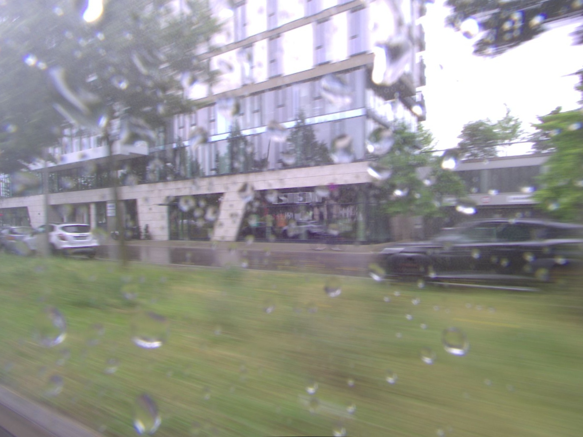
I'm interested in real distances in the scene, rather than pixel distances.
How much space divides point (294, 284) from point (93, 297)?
3.53 metres

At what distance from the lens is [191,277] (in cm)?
732

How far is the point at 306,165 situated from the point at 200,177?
9.42m

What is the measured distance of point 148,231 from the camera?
29.8 meters

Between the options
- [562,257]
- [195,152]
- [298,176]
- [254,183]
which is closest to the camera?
[562,257]

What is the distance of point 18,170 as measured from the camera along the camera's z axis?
15915 millimetres

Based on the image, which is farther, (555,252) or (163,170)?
(163,170)

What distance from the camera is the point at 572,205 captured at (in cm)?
1582

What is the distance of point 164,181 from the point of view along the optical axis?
29.9 meters

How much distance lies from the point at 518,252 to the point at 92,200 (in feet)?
123

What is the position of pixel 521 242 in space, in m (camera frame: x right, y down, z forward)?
(4.41, 0.44, 6.68)

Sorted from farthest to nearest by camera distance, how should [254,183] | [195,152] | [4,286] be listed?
[195,152], [254,183], [4,286]

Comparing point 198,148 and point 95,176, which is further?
point 95,176

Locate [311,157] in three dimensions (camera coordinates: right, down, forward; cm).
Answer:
(125, -363, 2201)

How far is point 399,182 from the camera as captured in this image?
1802 centimetres

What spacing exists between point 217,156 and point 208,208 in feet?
12.5

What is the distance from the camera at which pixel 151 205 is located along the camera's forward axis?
30467 mm

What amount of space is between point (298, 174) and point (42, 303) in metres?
17.1

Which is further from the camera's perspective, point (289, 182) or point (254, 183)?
point (254, 183)

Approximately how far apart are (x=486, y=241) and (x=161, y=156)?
1167 inches

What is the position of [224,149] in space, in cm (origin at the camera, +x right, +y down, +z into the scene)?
(-488, -487, 2650)

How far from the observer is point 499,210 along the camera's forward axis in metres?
25.8

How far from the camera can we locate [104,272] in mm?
7830
